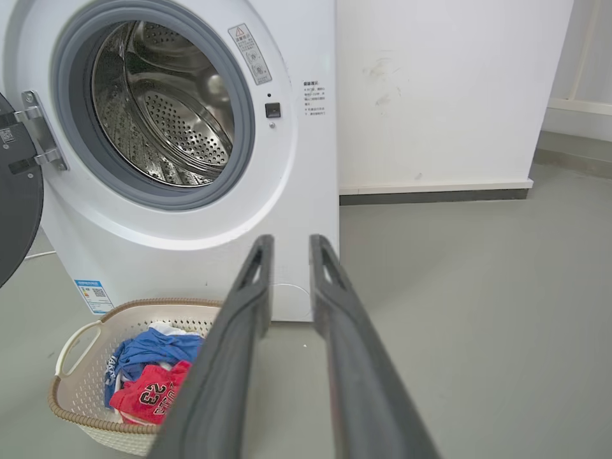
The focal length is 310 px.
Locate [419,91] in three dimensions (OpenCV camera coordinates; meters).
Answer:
(0.349, -0.429, 0.986)

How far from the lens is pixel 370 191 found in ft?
3.840

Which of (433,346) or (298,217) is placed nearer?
(298,217)

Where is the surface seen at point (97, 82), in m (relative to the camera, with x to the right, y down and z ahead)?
(-0.378, -0.267, 0.537)

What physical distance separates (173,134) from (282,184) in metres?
0.485

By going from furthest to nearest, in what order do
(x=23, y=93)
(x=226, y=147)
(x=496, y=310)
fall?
(x=226, y=147) → (x=496, y=310) → (x=23, y=93)

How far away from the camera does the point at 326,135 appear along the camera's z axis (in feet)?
1.546

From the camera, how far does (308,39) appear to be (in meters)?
0.405

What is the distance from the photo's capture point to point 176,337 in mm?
599

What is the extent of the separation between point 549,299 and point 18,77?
115.5 cm

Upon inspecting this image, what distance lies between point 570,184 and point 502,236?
493 mm

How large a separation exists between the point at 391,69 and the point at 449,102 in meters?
0.212

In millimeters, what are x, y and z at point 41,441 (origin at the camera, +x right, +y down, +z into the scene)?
(-483, 389, 526)

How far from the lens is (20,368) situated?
0.659 metres

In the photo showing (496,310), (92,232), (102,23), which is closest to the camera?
(102,23)

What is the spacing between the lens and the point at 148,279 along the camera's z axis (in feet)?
2.176

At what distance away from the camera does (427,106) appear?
39.72 inches

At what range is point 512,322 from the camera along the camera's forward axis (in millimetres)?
704

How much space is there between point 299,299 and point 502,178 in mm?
888

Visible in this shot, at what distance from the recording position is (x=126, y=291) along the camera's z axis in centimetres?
69.1

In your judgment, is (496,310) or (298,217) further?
(496,310)

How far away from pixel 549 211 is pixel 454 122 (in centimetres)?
43.2

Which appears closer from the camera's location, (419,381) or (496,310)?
(419,381)
